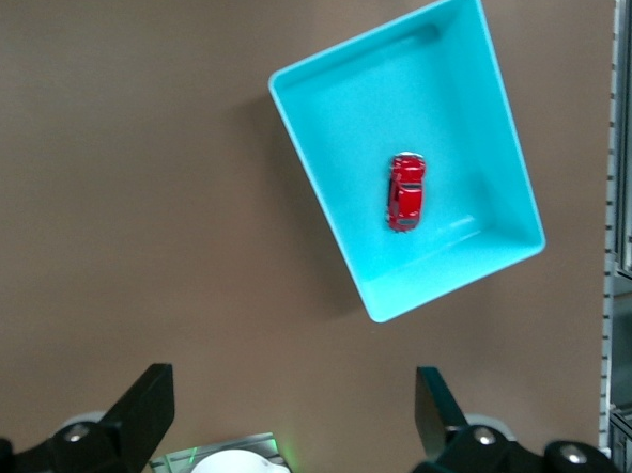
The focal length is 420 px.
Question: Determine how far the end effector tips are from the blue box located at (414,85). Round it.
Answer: 44 cm.

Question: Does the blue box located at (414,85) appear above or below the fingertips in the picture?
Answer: Above.

